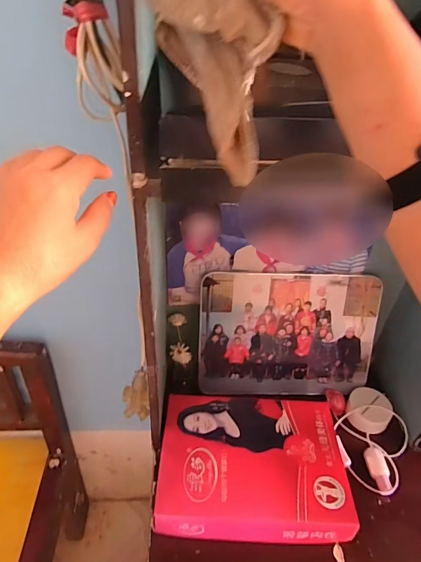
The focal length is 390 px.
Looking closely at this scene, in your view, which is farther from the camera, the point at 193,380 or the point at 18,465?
the point at 18,465

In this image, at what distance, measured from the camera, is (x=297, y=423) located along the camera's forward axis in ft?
2.637

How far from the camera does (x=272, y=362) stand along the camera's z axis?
2.983ft

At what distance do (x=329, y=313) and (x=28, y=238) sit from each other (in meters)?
0.747

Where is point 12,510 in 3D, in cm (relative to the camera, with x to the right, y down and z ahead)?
(-53.1, 61.2, 104.9)

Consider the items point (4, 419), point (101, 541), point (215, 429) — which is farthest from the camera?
point (101, 541)

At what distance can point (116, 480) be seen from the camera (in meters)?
1.371

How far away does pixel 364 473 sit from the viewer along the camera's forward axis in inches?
31.42

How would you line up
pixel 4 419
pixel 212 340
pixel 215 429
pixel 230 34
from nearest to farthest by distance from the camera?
pixel 230 34 < pixel 215 429 < pixel 212 340 < pixel 4 419

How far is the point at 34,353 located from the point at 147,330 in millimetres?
482

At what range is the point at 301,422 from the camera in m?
0.806

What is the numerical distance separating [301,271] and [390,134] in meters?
0.643

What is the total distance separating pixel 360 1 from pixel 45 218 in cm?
22.9

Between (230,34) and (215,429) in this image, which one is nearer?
(230,34)

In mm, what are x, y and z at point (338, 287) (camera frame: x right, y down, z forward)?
(283, 15, 866)

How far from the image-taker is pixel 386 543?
71.6 centimetres

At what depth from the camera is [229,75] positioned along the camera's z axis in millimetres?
270

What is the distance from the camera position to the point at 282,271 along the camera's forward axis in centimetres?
85.8

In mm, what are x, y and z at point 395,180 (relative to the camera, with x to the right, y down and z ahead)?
(114, -62, 242)

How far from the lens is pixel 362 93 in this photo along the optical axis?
0.236m

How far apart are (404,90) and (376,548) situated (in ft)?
2.590

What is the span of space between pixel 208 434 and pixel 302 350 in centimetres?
29.1

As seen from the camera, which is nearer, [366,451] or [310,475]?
[310,475]
